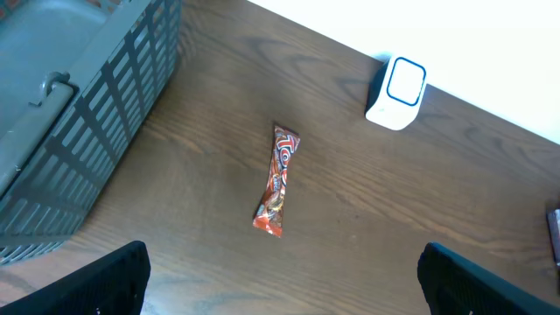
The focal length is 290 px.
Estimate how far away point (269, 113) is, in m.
0.53
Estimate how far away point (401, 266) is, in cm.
50.6
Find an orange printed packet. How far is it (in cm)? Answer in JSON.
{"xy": [267, 221], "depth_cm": 45.8}
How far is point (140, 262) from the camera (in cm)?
9.5
